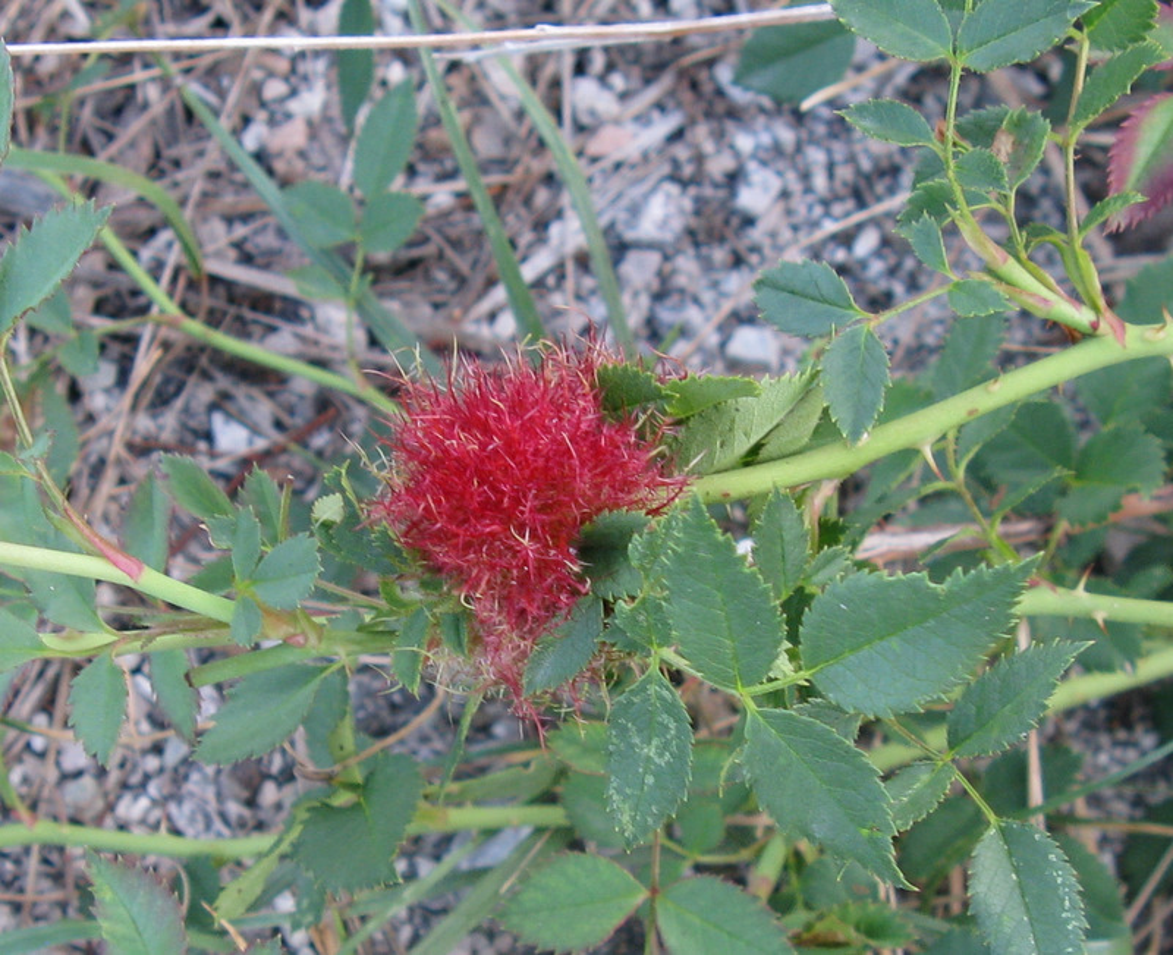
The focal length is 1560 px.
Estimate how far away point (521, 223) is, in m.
0.259
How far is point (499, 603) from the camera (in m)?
0.172
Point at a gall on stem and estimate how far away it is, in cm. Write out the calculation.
Location: (515, 492)
Endpoints: (486, 685), (550, 348)
Apparent span = √((550 − 486)² + (685 − 348)²) = 343 px
Physical span ≈ 3.8 cm
Distance from the camera = focal length × physical span ÷ apparent span = 1560 × 3.8 ÷ 343 = 17.3 cm
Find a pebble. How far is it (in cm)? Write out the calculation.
Location: (657, 216)
Endpoints: (622, 238), (686, 195)
Apparent span = √((686 − 622)² + (238 − 195)²) = 77 px
Physical span ≈ 1.3 cm
Distance from the camera = focal length × physical span ÷ apparent span = 1560 × 1.3 ÷ 77 = 26.3 cm
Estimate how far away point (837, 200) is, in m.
0.259
